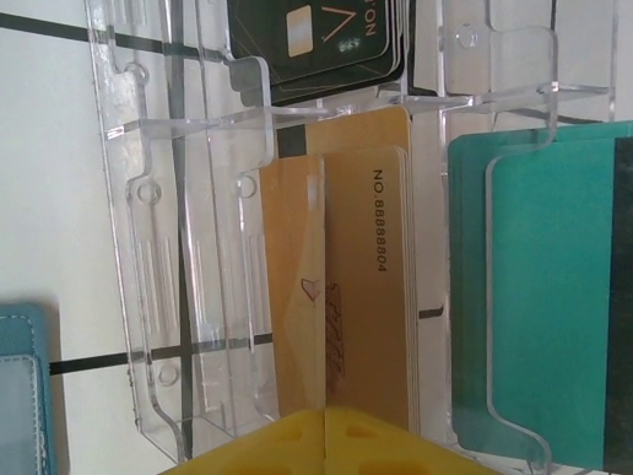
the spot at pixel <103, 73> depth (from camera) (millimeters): 146
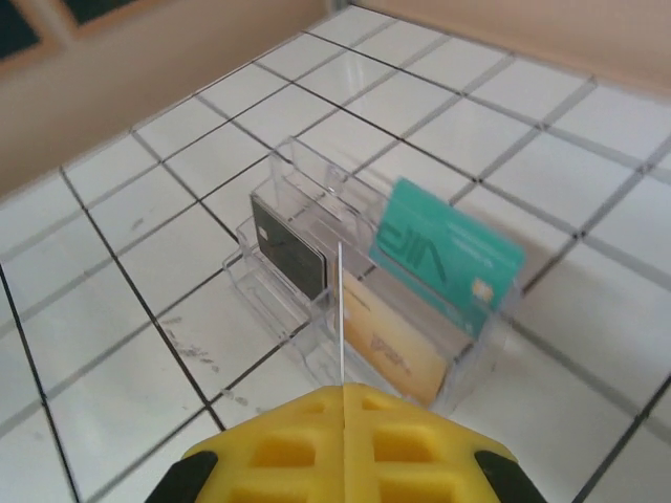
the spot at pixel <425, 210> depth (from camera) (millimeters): 232
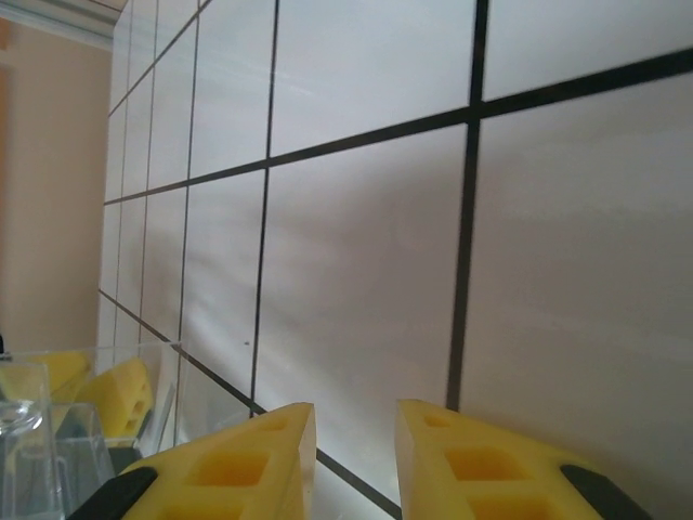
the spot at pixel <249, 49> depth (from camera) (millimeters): 190
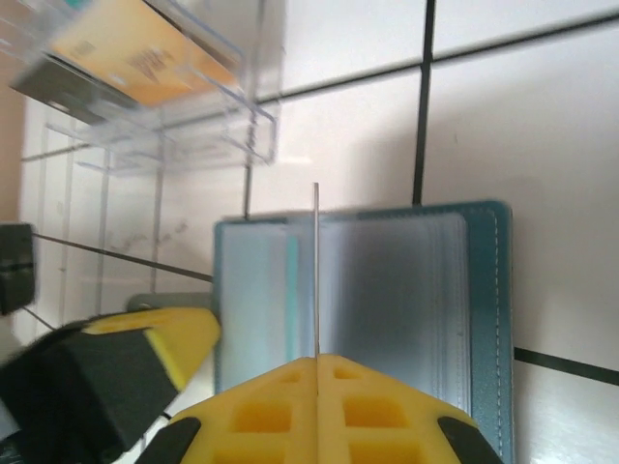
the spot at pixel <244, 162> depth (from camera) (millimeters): 212
